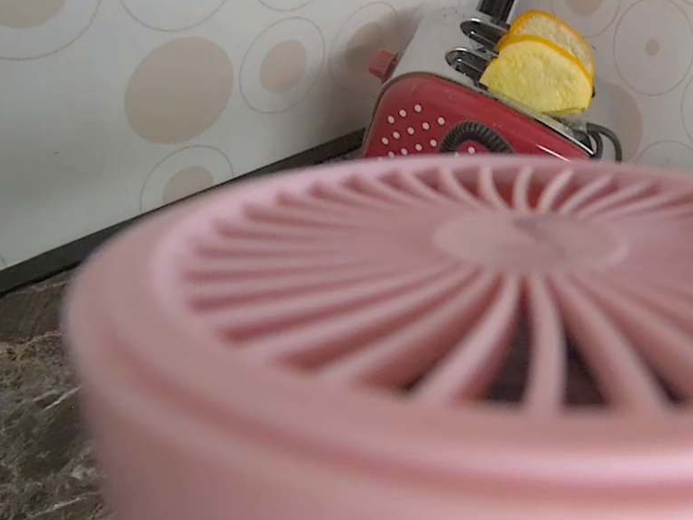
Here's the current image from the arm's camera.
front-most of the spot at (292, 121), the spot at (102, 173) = spot at (102, 173)
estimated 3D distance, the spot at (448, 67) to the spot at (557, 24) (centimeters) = 12.7
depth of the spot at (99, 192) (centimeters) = 63.8
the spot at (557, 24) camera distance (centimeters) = 59.0
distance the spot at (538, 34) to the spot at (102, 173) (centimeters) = 42.3
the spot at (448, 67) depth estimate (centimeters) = 57.2
